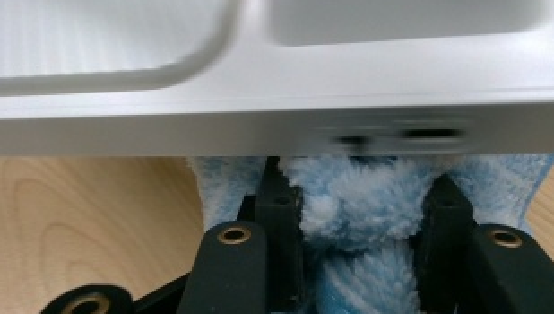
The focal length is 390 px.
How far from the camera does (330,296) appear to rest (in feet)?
0.269

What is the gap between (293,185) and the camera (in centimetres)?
8.4

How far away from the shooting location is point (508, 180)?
0.090 metres

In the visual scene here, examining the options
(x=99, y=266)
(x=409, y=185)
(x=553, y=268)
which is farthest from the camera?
(x=99, y=266)

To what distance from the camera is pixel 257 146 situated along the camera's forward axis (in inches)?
3.10

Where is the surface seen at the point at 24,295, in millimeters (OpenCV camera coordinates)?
(-94, 52, 154)

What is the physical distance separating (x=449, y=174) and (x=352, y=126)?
0.034m

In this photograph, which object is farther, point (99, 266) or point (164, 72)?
point (99, 266)

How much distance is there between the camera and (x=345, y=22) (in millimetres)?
72

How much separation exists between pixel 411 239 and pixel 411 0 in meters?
0.049

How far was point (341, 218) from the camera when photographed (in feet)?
0.259

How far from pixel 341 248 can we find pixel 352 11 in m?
0.048

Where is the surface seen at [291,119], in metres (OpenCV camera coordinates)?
(0.003, -0.007, 0.069)

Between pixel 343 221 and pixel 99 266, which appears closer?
pixel 343 221

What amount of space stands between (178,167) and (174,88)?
119 millimetres

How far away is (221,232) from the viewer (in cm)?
7.4

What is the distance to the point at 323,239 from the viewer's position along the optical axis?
81mm

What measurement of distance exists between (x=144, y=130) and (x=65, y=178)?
0.128 m

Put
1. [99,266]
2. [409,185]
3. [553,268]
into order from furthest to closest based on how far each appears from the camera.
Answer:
[99,266]
[409,185]
[553,268]

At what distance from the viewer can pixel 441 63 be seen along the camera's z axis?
6.3 centimetres

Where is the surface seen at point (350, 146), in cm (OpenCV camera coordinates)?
(1.4, -0.2, 7.4)

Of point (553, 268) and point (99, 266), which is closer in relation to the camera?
point (553, 268)

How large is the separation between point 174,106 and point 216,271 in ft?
0.100
